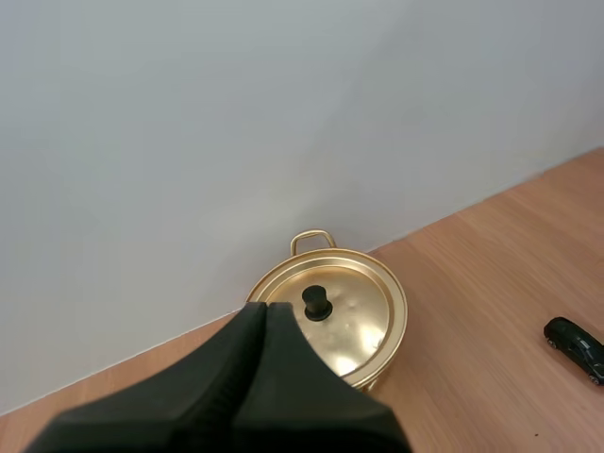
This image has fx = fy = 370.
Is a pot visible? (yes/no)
yes
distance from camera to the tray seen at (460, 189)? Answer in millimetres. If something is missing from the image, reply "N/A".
N/A
